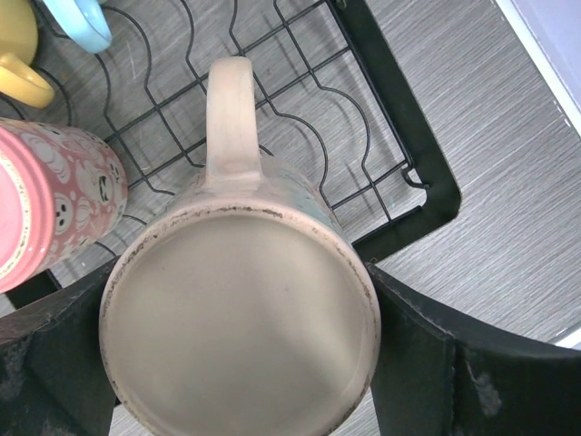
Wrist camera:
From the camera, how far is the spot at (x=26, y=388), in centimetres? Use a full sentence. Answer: The camera is separated from the spot at (x=26, y=388) by 6.9 centimetres.
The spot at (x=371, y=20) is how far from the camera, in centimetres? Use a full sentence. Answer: The spot at (x=371, y=20) is at a depth of 23.4 centimetres.
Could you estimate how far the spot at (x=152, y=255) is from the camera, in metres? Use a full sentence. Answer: The spot at (x=152, y=255) is at a depth of 0.097 metres.
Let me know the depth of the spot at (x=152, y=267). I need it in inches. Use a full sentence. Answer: From the lens, the spot at (x=152, y=267) is about 3.8 inches away.
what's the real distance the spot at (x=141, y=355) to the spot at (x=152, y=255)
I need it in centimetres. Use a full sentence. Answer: Measured in 3D, the distance from the spot at (x=141, y=355) to the spot at (x=152, y=255) is 2.8 centimetres.
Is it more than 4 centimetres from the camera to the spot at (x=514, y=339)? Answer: Yes.
